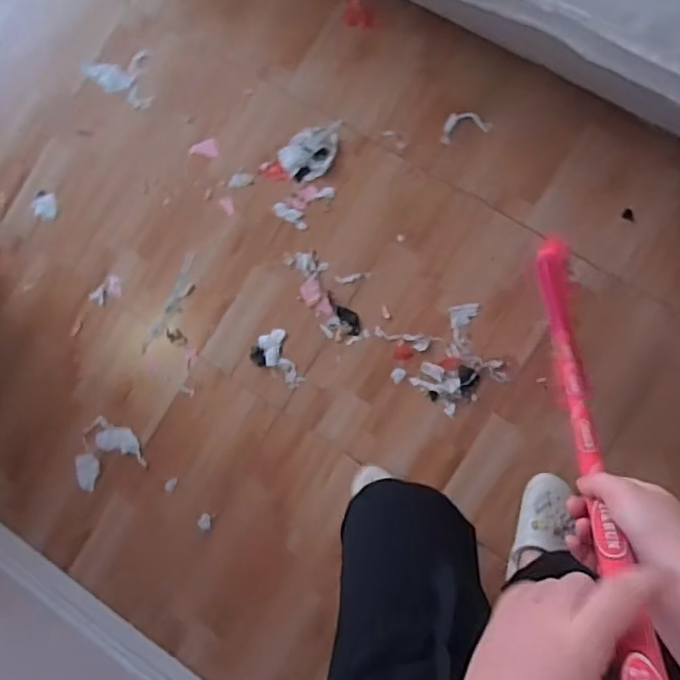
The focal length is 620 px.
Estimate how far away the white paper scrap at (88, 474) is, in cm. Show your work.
Opposite edges: (85, 452), (90, 492)
Real size ≈ 8.9 cm
Size in pixels = sqrt((90 - 85)^2 + (492 - 452)^2) = 40 px
Distance = focal length * real size / size in pixels = 620 * 8.9 / 40 = 137.9 cm
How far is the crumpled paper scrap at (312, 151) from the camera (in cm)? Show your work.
Opposite edges: (277, 152), (337, 152)
Real size ≈ 13.0 cm
Size in pixels = 337 - 277 = 60 px
Distance = focal length * real size / size in pixels = 620 * 13.0 / 60 = 134.3 cm
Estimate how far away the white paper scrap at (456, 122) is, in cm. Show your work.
Opposite edges: (441, 139), (491, 124)
Real size ≈ 10.8 cm
Size in pixels = sqrt((491 - 441)^2 + (139 - 124)^2) = 52 px
Distance = focal length * real size / size in pixels = 620 * 10.8 / 52 = 128.8 cm
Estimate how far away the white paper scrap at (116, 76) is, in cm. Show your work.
Opposite edges: (80, 67), (143, 67)
Real size ≈ 14.2 cm
Size in pixels = 143 - 80 = 63 px
Distance = focal length * real size / size in pixels = 620 * 14.2 / 63 = 139.7 cm
